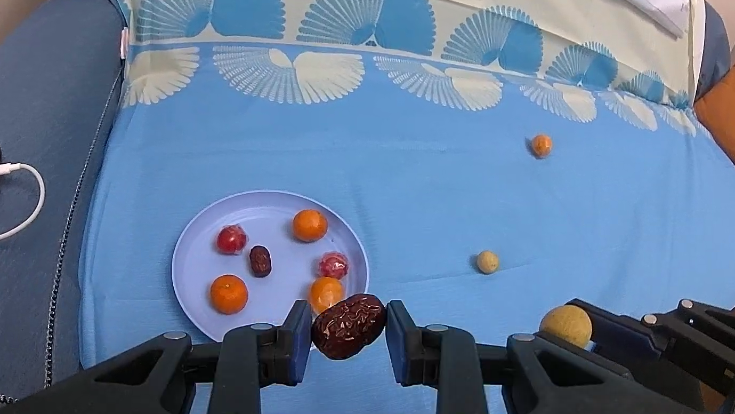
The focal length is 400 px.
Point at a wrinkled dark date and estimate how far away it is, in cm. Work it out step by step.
Position in the image: (346, 327)
Edge pixels: (334, 305), (364, 346)
Size in the image = sqrt((364 - 334)^2 + (346 - 305)^2) = 51 px
Physical size ≈ 1.9 cm
Distance from the camera = focal length * physical size / size in the image = 400 * 1.9 / 51 = 14.9 cm
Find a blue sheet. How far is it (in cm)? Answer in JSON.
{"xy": [633, 221], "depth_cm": 57.4}
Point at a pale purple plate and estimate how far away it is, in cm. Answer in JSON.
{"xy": [263, 212], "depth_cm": 44.3}
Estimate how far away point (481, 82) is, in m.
0.761
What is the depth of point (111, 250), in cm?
37.1
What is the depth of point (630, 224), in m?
0.568
